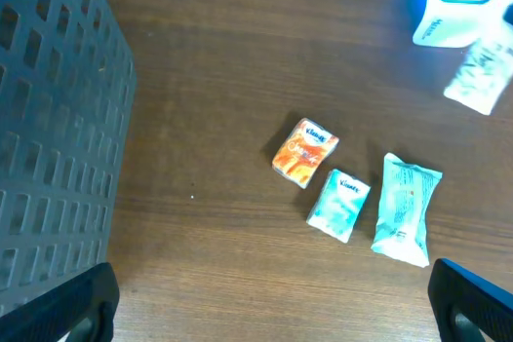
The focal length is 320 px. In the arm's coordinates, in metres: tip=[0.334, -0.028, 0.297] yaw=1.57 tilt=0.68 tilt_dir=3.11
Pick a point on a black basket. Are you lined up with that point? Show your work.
Black basket: pixel (31, 137)
Spot straight below the gripper: (268, 248)
Error right in the image ≈ -0.168 m
Error up in the image ≈ 0.079 m
Image right, in the arm's axes = (cos(yaw), sin(yaw)) = (cos(1.57), sin(1.57)) = (0.001, 1.000)
Image up, in the arm's axes = (-sin(yaw), cos(yaw)) = (-1.000, 0.001)
Move = error right · image right + error up · image up = -0.168 · (0.001, 1.000) + 0.079 · (-1.000, 0.001) = (-0.079, -0.168) m
New position = tip + move = (0.334, -0.028) + (-0.079, -0.168) = (0.255, -0.196) m
Distance to move = √((-0.079)² + (-0.168)²) = 0.186 m
Lined up (within 0.02 m)? 0.186 ≥ 0.02, so no
